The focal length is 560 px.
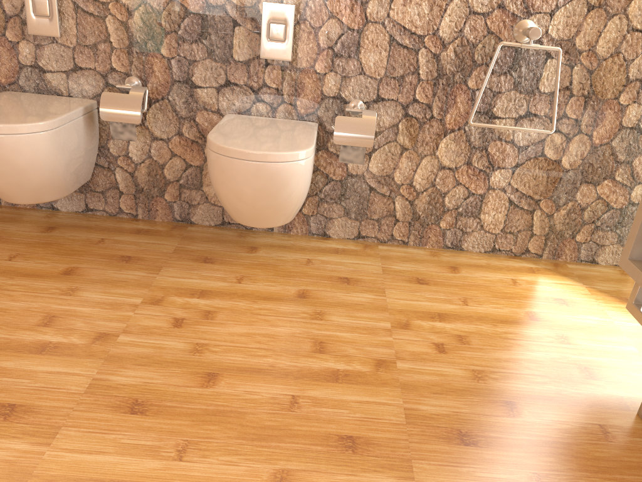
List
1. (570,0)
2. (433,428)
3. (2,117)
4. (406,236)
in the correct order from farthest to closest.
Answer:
(406,236), (570,0), (2,117), (433,428)

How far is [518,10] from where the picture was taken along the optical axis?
80.1 inches

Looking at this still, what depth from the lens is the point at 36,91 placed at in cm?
220

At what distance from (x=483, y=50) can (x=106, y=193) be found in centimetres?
163

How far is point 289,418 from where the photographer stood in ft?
4.64

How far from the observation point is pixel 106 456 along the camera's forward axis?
125cm

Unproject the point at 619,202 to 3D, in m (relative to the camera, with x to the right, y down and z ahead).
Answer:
(1.25, -0.16, 2.33)

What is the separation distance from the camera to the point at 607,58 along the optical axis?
6.87 ft

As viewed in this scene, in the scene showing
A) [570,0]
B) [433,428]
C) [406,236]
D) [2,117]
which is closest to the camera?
[433,428]

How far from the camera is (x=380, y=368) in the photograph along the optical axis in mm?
1637

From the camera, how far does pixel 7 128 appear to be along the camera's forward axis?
177 centimetres

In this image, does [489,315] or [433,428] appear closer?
[433,428]

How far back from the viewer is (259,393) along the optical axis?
4.88ft

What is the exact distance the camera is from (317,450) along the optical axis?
1326 mm

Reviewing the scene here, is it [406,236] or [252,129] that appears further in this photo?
[406,236]

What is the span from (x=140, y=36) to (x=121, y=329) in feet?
3.70

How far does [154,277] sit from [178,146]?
1.93 ft

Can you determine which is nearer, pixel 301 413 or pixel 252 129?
pixel 301 413

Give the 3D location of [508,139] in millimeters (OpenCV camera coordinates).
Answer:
(750, -408, 2229)

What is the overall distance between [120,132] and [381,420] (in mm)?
1446

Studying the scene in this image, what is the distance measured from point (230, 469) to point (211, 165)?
994 millimetres

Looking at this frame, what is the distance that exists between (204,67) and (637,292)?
170 centimetres

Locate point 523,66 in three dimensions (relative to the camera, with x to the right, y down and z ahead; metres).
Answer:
(0.77, -0.66, 2.11)
